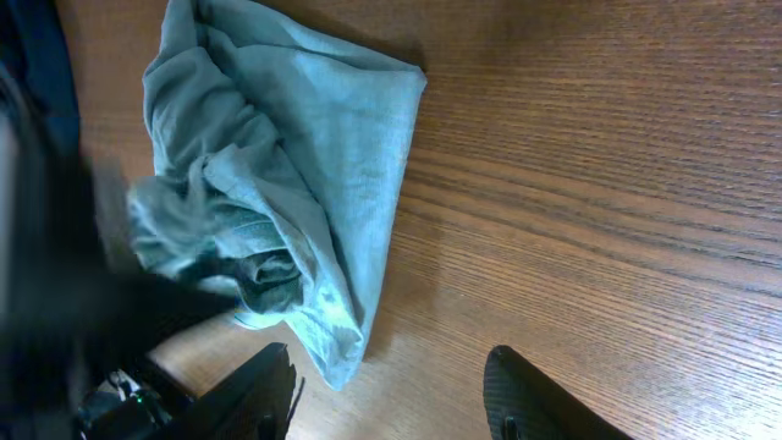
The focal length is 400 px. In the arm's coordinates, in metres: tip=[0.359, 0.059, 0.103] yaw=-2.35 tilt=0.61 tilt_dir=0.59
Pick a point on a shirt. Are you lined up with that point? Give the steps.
Shirt: at (287, 159)
Spot straight below the gripper: (527, 232)
Error right in the picture ≈ -0.135 m
Error up in the picture ≈ 0.023 m
Picture right, in the arm's axes = (cos(yaw), sin(yaw)) = (cos(-2.35), sin(-2.35)) = (-0.703, -0.711)
Picture up, in the arm's axes = (-sin(yaw), cos(yaw)) = (0.711, -0.703)
Move = error right × picture right + error up × picture up = -0.135 × (-0.703, -0.711) + 0.023 × (0.711, -0.703) = (0.111, 0.080) m
Goal = tip + move = (0.359, 0.059) + (0.111, 0.080) = (0.470, 0.139) m
Distance to move = √(0.111² + 0.080²) = 0.137 m
Lined up (within 0.02 m)? 0.137 ≥ 0.02, so no
